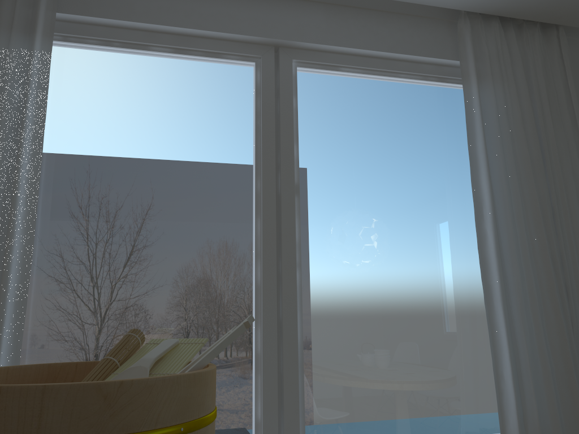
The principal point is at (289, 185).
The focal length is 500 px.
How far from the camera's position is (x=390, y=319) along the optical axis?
2.28 meters

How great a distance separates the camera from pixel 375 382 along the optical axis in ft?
7.18

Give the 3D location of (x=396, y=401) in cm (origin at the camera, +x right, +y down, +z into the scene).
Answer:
(47, 95, 219)

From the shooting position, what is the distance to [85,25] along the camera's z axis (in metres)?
2.26

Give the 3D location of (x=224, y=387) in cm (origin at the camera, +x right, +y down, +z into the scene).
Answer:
(-27, 82, 203)

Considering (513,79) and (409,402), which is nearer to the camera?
(409,402)

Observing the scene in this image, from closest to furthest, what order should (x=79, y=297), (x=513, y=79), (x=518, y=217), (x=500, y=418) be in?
(x=79, y=297), (x=500, y=418), (x=518, y=217), (x=513, y=79)

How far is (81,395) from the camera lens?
55 centimetres

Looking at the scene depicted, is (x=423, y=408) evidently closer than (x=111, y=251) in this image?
No

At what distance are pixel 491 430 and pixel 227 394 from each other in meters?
1.22

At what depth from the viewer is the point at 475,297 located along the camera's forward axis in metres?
2.41

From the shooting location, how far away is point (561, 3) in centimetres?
257

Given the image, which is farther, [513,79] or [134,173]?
[513,79]

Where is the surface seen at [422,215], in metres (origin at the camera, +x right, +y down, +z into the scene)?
(0.65, 0.15, 2.46)

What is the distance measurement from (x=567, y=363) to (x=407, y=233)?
0.88 meters

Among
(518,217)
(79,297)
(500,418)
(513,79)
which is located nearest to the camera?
(79,297)

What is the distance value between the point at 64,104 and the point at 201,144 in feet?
1.99

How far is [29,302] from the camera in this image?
1942 millimetres

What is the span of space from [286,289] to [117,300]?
27.5 inches

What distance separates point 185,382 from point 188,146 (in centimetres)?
172

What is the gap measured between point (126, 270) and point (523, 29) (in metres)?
2.41

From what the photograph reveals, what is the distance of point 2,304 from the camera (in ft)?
5.78

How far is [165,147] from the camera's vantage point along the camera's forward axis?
223 centimetres
